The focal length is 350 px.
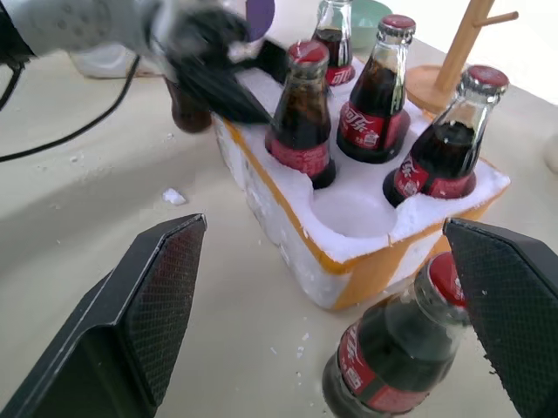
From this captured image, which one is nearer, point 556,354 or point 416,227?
point 556,354

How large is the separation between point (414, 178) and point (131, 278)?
0.793ft

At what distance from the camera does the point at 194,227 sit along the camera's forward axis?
0.094m

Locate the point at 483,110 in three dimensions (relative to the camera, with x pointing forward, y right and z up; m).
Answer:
(0.221, 0.136, 0.064)

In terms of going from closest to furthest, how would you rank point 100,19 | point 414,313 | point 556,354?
point 556,354 → point 414,313 → point 100,19

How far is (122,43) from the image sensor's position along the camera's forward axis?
0.263 metres

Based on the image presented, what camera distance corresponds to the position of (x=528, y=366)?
67 mm

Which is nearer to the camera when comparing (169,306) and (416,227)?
(169,306)

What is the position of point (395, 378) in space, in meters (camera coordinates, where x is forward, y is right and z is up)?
(0.165, 0.059, -0.083)

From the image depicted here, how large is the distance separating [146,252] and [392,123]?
27.4cm

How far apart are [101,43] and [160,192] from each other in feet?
0.531

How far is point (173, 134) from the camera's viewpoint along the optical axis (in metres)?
0.445

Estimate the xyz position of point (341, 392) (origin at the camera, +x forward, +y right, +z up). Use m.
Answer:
(0.217, 0.043, -0.117)

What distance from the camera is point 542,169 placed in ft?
1.430

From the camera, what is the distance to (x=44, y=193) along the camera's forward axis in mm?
371

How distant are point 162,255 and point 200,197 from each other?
315mm

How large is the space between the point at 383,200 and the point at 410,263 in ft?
0.191

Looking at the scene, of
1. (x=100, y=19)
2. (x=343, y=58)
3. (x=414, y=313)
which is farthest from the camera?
(x=343, y=58)

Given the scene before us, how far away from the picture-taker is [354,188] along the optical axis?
0.989ft

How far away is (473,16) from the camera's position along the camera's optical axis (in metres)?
0.482

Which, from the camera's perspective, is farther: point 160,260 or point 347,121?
point 347,121

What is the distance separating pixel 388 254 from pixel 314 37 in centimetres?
23.0

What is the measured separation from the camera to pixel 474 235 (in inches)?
3.46
